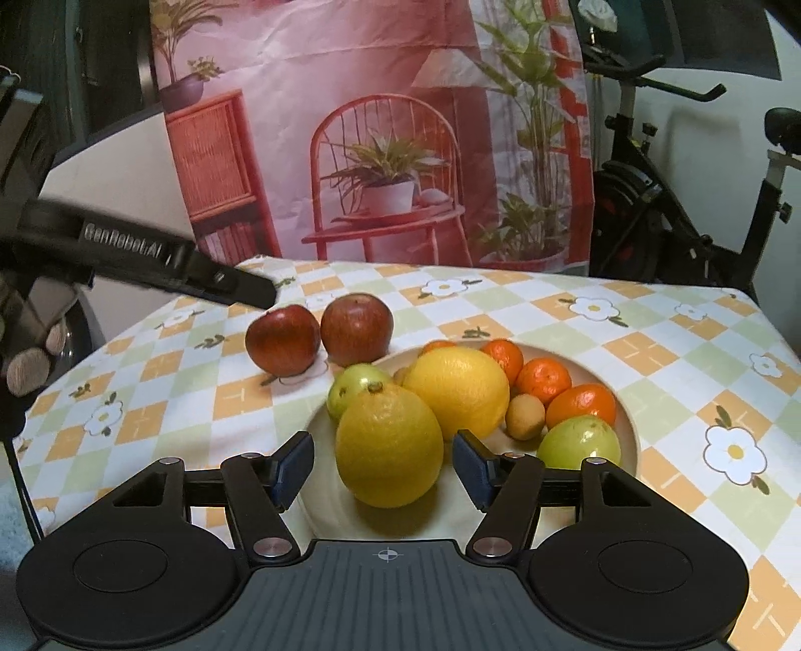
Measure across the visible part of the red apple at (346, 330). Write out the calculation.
Real span ≈ 5.9 cm
Edges: (321, 335), (393, 322)
Apparent span = √((393 − 321)² + (335 − 322)²) = 73 px
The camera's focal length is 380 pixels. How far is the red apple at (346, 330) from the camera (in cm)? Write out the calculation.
Distance = focal length × real span ÷ apparent span = 380 × 5.9 ÷ 73 = 30.7 cm
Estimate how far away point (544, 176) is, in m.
0.997
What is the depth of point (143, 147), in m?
0.920
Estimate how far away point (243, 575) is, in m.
0.051
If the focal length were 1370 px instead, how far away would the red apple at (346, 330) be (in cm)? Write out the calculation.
Distance = focal length × real span ÷ apparent span = 1370 × 5.9 ÷ 73 = 110.7 cm
